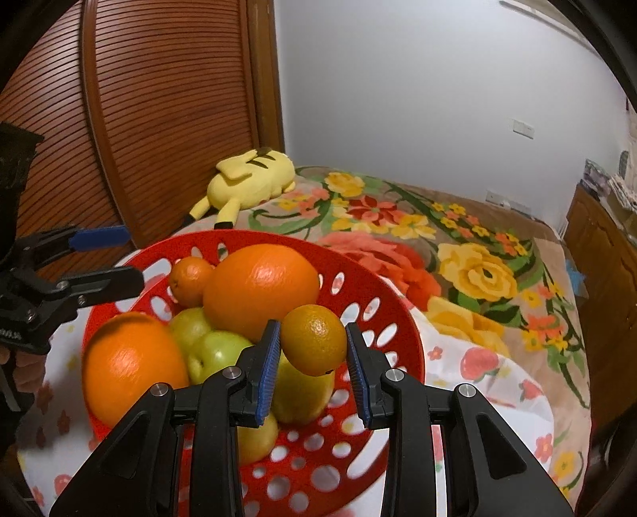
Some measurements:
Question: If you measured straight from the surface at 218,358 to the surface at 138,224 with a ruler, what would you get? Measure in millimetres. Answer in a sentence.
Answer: Measured in 3D, the distance from the surface at 218,358 to the surface at 138,224 is 780 mm.

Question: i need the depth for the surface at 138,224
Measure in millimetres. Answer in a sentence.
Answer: Measured from the camera, the surface at 138,224 is 672 mm away.

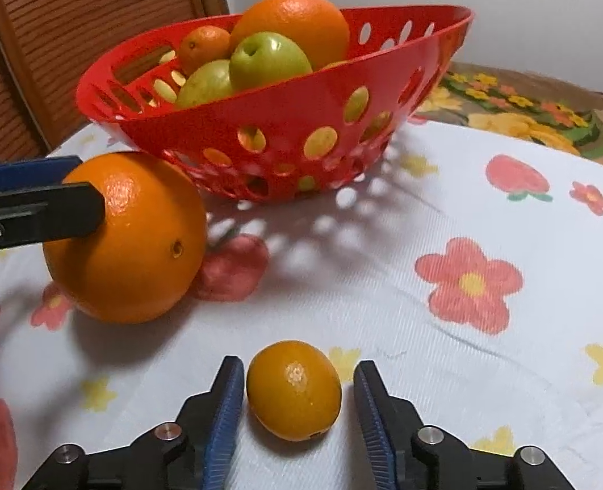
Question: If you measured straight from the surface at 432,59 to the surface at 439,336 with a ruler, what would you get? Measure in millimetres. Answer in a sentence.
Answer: Measured in 3D, the distance from the surface at 432,59 to the surface at 439,336 is 114 mm.

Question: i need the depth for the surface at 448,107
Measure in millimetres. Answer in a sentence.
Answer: Measured from the camera, the surface at 448,107 is 856 mm away.

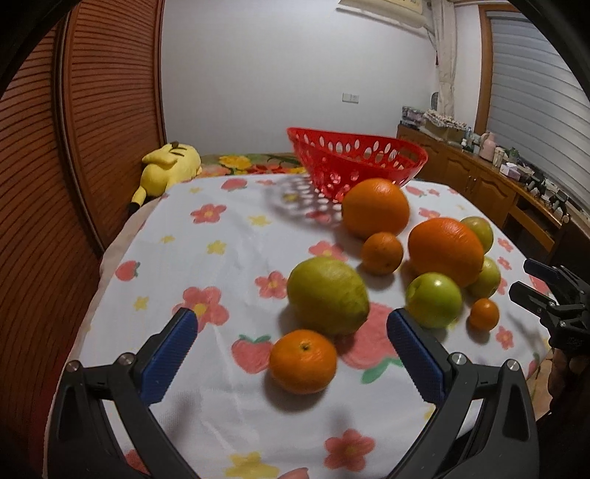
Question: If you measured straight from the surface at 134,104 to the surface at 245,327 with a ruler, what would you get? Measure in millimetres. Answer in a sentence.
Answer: Measured in 3D, the distance from the surface at 134,104 to the surface at 245,327 is 1046 mm.

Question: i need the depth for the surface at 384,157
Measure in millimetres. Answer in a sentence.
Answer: Measured from the camera, the surface at 384,157 is 413 mm away.

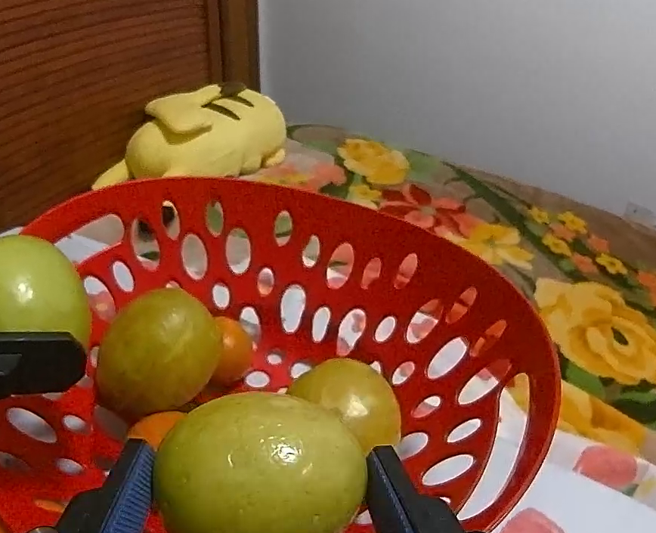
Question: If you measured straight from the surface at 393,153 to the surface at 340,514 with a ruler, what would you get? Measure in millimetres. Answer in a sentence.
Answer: Measured in 3D, the distance from the surface at 393,153 to the surface at 340,514 is 1227 mm.

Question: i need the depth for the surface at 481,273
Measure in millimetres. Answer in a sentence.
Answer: Measured from the camera, the surface at 481,273 is 214 mm away.

